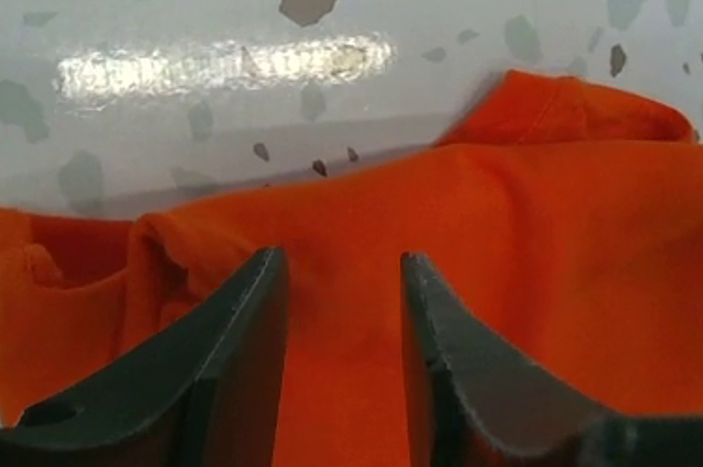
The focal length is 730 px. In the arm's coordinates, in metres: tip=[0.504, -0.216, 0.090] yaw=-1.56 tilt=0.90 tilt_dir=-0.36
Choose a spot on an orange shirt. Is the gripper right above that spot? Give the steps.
Orange shirt: at (558, 251)
Spot straight below the gripper: (280, 237)
Gap right in the image ≈ 0.088 m
Gap up in the image ≈ -0.009 m
Image right, in the arm's axes = (cos(yaw), sin(yaw)) = (cos(-1.56), sin(-1.56)) = (0.011, -1.000)
Image up, in the arm's axes = (-sin(yaw), cos(yaw)) = (1.000, 0.011)
Move = gap right * image right + gap up * image up = 0.088 * (0.011, -1.000) + (-0.009) * (1.000, 0.011) = (-0.008, -0.088) m
New position = tip + move = (0.504, -0.216) + (-0.008, -0.088) = (0.496, -0.304) m
Distance to move = sqrt((-0.008)^2 + (-0.088)^2) = 0.088 m
Lined up (within 0.02 m)? 0.088 >= 0.02, so no
